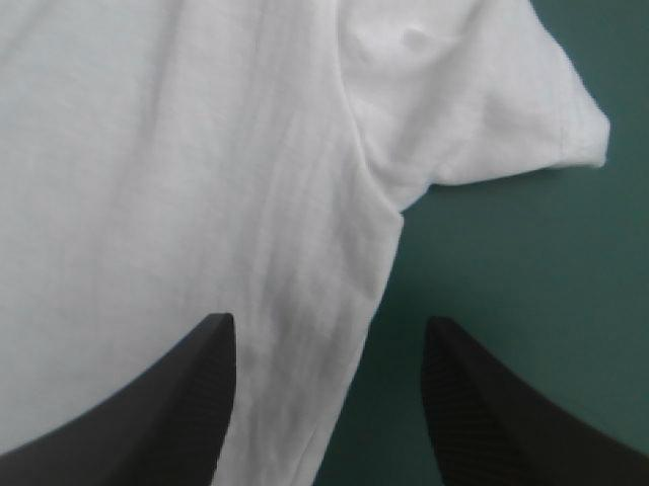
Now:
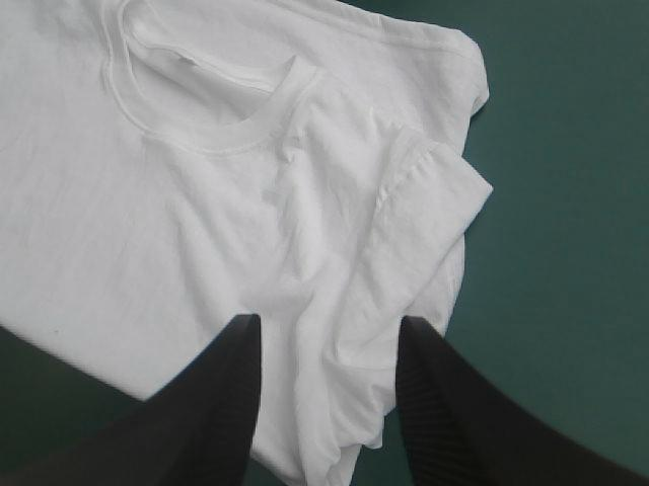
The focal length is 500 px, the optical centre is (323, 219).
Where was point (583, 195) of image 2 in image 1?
out of view
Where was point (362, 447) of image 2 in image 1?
out of view
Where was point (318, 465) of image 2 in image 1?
out of view
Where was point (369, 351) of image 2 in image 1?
out of view
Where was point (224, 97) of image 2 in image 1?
out of view
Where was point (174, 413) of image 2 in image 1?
on the gripper
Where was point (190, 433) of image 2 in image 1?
on the gripper
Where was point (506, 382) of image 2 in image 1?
out of view
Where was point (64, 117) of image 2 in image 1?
out of view
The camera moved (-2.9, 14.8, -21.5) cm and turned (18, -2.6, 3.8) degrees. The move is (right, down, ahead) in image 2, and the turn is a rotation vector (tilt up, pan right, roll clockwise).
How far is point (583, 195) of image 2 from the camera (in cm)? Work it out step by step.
In image 1: out of view, so can't triangulate
Depth by eye ≈ 33.0 cm
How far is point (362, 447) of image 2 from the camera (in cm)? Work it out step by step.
In image 1: out of view, so can't triangulate
Depth by eye ≈ 29.6 cm
